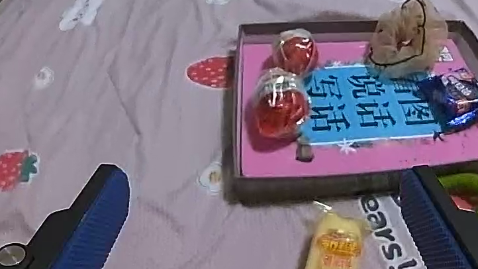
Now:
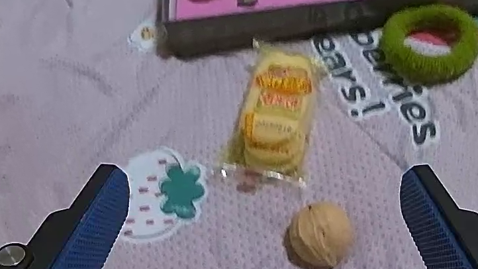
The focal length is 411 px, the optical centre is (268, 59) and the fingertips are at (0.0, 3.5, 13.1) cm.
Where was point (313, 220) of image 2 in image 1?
out of view
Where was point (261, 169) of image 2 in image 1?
out of view
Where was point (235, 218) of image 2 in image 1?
out of view
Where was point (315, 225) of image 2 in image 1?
out of view
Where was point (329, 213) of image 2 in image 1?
out of view
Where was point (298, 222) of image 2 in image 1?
out of view
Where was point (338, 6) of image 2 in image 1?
[384, 172]
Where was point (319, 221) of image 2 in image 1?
out of view
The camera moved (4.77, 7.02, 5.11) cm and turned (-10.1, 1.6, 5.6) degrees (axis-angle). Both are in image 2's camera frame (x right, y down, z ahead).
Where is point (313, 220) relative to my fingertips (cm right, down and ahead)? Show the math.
In image 1: out of view, so can't triangulate
Depth ≈ 19.9 cm
Right of the camera ≈ 2.3 cm
Down from the camera ≈ 8.3 cm
Offset = (right, down, depth) - fingertips = (2.3, 8.3, 19.9) - (0.0, 3.5, 13.1) = (2.3, 4.8, 6.8) cm
Would the fingertips close on that exact spot? no
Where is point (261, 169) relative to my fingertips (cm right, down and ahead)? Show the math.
In image 1: out of view, so can't triangulate
Depth ≈ 23.2 cm
Right of the camera ≈ -0.4 cm
Down from the camera ≈ 6.4 cm
Offset = (right, down, depth) - fingertips = (-0.4, 6.4, 23.2) - (0.0, 3.5, 13.1) = (-0.4, 2.9, 10.1) cm
Would the fingertips close on that exact spot? no
